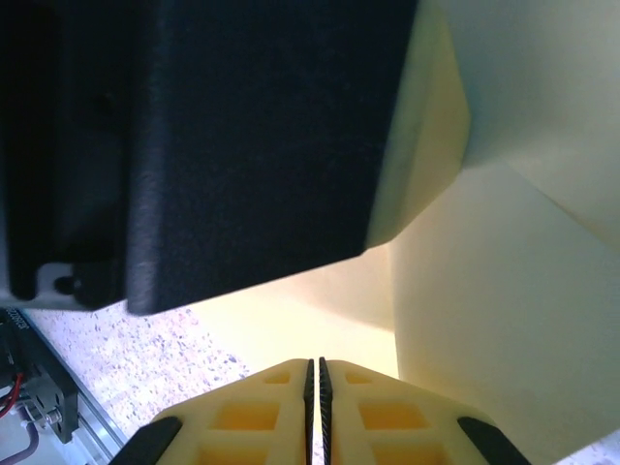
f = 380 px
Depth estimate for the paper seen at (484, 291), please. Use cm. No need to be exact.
Around 9cm.

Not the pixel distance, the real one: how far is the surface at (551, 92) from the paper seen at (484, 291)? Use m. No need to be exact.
They're about 0.05m apart.

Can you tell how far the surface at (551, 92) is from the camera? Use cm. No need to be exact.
Approximately 7cm.

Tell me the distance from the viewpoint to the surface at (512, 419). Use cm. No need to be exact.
Approximately 10cm.

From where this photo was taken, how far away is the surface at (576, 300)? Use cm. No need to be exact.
Around 8cm.

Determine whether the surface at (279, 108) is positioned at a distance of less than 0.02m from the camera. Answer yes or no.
No

